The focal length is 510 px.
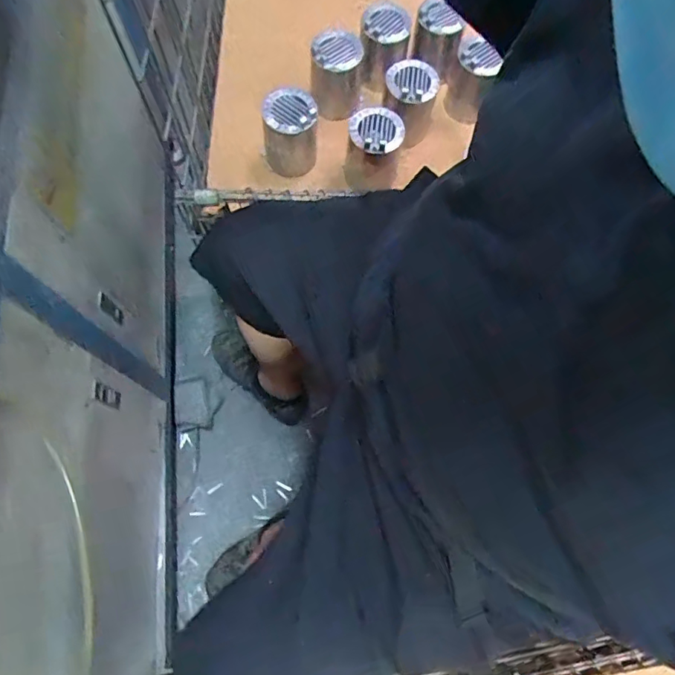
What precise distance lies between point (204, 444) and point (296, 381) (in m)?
0.31

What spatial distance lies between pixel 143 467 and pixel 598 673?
2.430ft

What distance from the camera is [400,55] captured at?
88.1 centimetres

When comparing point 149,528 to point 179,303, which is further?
point 179,303

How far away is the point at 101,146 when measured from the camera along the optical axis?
41.76 inches

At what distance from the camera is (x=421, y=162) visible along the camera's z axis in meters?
0.97

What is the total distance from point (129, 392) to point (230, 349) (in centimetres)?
35.3

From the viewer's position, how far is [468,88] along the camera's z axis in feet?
3.02

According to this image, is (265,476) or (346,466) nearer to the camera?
(346,466)

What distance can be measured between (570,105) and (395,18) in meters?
0.70

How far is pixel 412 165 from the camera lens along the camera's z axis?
37.84 inches

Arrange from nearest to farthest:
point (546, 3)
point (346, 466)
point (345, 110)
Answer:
point (546, 3) → point (346, 466) → point (345, 110)

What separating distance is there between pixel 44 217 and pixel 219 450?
0.68 m

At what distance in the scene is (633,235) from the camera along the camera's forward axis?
22.4cm

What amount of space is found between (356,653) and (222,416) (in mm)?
732

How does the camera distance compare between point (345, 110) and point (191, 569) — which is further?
point (191, 569)

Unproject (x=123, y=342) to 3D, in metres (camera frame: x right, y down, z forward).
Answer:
(-0.349, 0.008, 0.838)

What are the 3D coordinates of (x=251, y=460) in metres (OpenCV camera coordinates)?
(-0.193, 0.276, 1.150)

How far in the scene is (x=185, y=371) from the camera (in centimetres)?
116.7

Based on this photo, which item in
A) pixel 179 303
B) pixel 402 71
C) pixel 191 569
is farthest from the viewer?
pixel 179 303

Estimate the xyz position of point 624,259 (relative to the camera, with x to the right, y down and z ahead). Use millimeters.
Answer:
(129, -35, 231)

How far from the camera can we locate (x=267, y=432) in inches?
46.20

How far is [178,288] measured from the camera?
121.7cm
